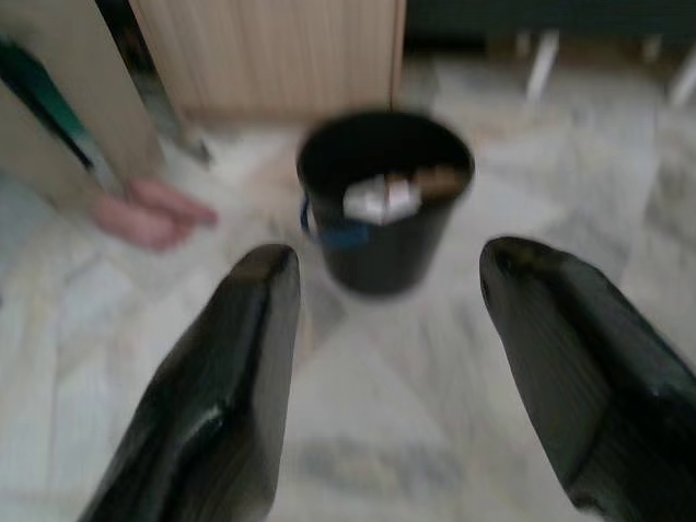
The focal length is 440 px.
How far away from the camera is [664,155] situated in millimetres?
1104

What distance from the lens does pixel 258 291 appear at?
0.07 metres

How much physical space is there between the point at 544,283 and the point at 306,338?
2.577 ft

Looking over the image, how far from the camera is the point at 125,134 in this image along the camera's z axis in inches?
33.97

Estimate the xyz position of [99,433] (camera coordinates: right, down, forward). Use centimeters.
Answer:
(-41.3, 28.7, 73.9)

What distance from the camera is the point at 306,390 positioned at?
77.9cm

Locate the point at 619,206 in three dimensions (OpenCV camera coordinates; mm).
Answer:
(622, -126, 1011)

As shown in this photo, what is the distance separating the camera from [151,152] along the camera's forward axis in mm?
920

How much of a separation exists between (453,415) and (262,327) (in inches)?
29.68

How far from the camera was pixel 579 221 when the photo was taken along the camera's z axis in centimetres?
98.7

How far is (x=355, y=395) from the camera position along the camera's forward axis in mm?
773

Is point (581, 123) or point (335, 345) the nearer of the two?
point (335, 345)

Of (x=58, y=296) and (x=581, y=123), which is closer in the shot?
(x=58, y=296)

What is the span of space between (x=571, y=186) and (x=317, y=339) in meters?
0.70

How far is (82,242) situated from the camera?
3.149ft

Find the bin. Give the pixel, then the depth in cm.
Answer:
[385,200], 63.9 cm

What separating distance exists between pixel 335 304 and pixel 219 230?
0.32m

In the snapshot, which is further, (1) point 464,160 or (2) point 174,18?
(2) point 174,18
